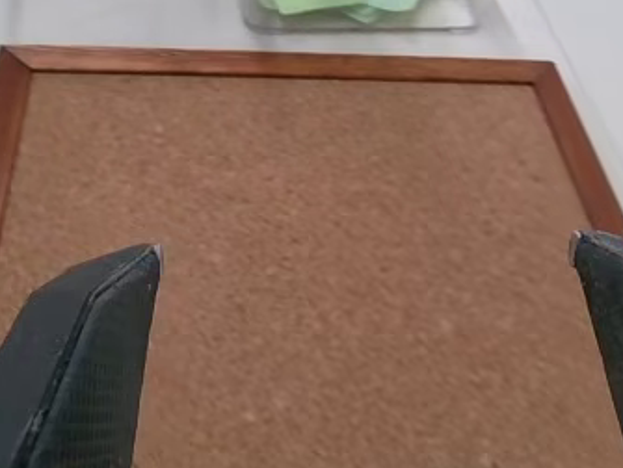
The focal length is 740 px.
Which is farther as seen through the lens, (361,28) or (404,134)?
(361,28)

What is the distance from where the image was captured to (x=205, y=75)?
0.360 m

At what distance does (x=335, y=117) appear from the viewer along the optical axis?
0.357m

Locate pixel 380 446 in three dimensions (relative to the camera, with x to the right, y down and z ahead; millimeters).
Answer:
(24, 74, 262)

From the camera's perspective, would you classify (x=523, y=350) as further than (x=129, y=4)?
No

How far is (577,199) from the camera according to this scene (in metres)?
0.349

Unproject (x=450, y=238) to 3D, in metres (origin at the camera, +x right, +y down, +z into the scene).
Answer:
(0.061, 0.002, 0.323)

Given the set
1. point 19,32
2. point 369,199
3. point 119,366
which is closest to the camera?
point 119,366

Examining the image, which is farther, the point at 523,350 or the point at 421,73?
the point at 421,73

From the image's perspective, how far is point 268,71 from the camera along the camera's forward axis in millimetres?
365

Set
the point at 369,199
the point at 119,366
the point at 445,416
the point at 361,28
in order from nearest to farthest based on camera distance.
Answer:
the point at 119,366 → the point at 445,416 → the point at 369,199 → the point at 361,28

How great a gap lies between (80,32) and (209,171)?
118mm

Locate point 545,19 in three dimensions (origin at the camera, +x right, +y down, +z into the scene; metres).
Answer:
(0.144, -0.132, 0.444)

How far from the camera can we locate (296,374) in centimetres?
27.3

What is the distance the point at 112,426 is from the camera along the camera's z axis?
80 mm

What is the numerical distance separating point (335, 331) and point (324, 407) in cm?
3.2

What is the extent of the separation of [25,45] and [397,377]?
23.8 cm

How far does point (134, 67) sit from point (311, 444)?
20.1cm

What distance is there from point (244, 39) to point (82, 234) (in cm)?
15.2

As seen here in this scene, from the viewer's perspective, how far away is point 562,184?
353mm

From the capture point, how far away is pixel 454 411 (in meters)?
0.275

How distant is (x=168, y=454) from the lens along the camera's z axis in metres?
0.249

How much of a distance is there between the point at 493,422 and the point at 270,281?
9.9cm
